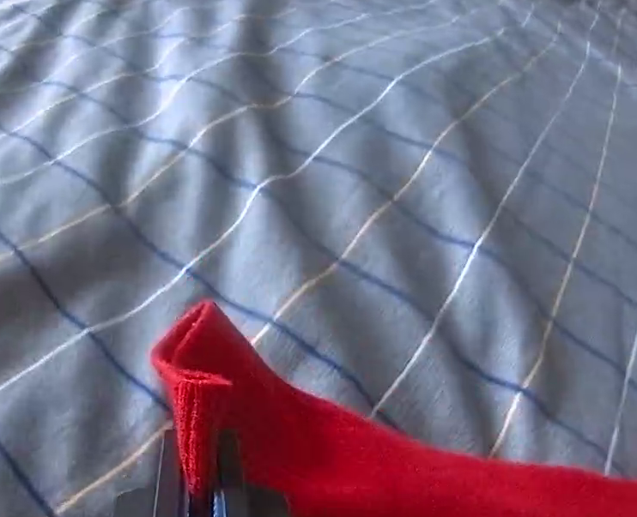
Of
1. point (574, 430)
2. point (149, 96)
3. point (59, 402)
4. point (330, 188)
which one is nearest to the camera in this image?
point (59, 402)

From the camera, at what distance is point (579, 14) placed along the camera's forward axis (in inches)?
30.26

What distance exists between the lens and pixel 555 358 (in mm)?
202

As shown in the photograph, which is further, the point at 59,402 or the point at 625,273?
the point at 625,273

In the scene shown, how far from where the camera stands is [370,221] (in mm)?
235

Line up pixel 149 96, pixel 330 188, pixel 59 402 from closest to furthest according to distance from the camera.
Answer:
1. pixel 59 402
2. pixel 330 188
3. pixel 149 96

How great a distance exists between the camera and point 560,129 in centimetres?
36.7

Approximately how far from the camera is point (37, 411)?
14.3 cm

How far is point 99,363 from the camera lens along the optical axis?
0.534ft

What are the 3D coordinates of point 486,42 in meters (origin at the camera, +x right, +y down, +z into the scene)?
(0.175, -0.212, 0.479)

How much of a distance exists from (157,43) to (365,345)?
267 mm

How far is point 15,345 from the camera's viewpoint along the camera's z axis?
0.512 feet

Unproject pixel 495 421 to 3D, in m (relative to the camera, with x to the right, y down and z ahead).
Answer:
(0.066, 0.056, 0.178)

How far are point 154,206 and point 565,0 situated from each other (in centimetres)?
90.5

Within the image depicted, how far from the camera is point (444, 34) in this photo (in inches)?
17.78

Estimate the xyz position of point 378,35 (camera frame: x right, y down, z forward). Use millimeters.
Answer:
(56, -181, 406)

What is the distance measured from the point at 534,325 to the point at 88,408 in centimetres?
17.6

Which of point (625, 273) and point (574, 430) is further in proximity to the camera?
point (625, 273)

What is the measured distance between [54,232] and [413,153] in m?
0.184

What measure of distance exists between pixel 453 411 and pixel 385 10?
430mm

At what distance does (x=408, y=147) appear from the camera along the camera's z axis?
0.922ft

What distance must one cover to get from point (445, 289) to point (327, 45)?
0.768 feet

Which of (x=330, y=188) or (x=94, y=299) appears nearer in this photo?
(x=94, y=299)
